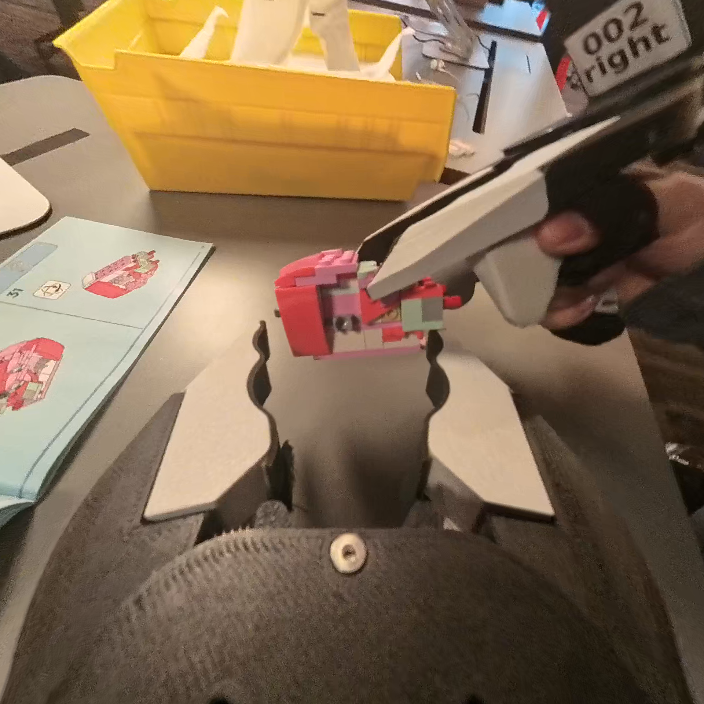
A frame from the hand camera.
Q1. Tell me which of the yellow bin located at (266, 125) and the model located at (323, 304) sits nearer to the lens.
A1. The model

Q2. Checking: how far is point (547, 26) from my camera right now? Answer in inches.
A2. Roughly 52.3 in

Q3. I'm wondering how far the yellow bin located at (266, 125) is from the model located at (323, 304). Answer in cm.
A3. Roughly 22.1 cm

